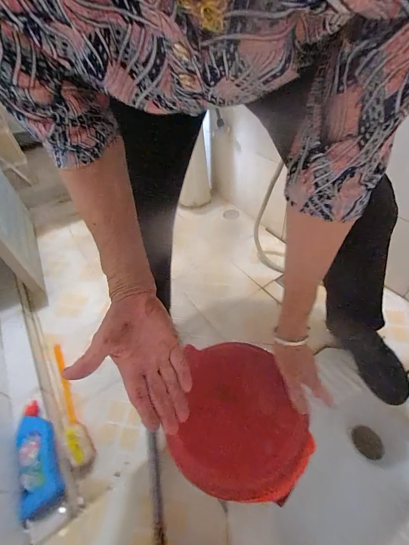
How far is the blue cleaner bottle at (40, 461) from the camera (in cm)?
63.8
